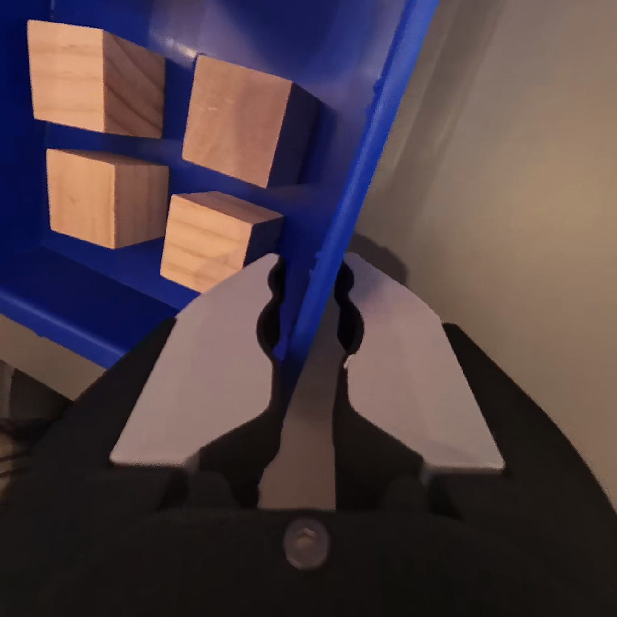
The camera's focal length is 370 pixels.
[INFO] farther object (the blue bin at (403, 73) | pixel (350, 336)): pixel (350, 336)
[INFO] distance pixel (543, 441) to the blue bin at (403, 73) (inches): 3
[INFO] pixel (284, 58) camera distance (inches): 6
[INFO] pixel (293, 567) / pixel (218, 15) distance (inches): 8
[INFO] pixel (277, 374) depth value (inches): 3
